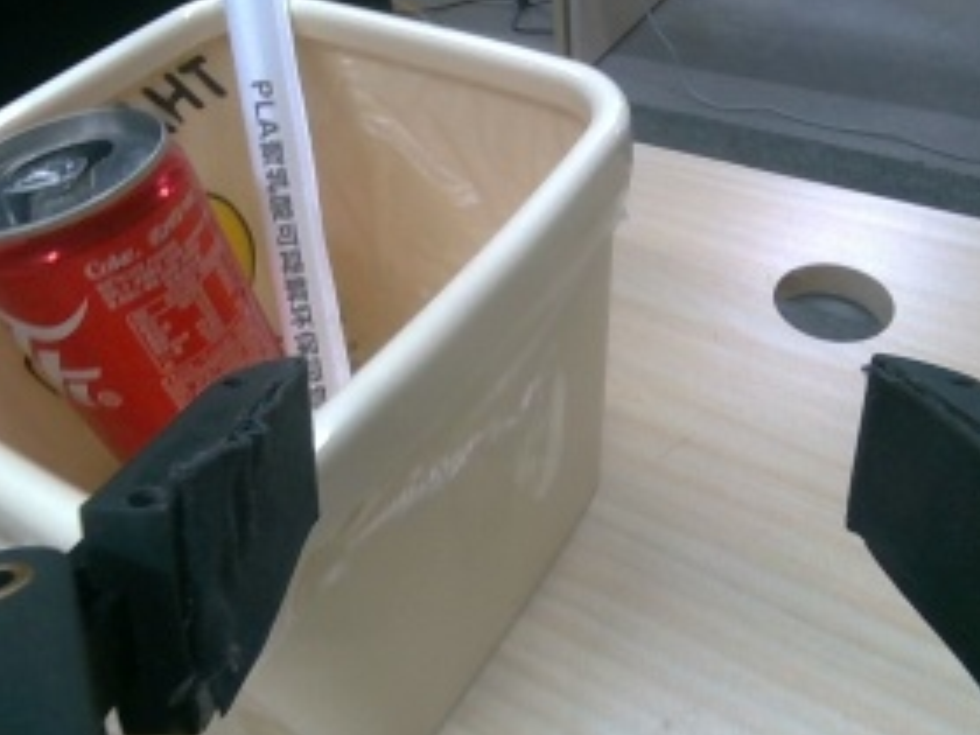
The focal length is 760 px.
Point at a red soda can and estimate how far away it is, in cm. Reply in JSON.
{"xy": [103, 292], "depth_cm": 16.7}
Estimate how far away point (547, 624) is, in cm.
24.6
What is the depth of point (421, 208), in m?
0.256
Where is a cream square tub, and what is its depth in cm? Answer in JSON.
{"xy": [474, 383], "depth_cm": 15.1}
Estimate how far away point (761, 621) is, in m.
0.240
